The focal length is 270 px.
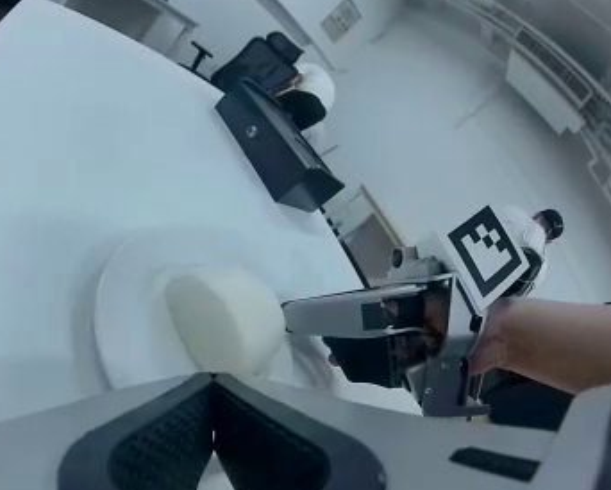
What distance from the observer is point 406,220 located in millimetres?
3422

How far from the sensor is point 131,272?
13.7 centimetres

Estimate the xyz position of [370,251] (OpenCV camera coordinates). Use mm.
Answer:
(772, 73, 3350)

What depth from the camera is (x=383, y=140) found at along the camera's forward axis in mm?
3605

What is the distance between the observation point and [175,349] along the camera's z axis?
13.7 centimetres

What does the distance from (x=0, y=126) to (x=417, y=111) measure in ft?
13.417

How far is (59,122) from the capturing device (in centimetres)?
14.4

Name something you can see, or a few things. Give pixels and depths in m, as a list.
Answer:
- plate (131, 315): 0.124 m

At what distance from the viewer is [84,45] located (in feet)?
0.776

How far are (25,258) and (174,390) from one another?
0.100 m

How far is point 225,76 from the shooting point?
1.964 meters

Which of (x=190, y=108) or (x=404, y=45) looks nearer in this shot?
(x=190, y=108)

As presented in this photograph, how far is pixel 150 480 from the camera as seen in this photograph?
0.057 metres

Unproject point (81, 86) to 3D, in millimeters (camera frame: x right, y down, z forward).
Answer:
(-216, -170, 189)

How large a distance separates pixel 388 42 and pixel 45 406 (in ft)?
16.012

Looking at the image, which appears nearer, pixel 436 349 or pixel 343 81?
pixel 436 349

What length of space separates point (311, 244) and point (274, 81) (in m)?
2.091

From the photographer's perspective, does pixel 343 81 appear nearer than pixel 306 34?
No
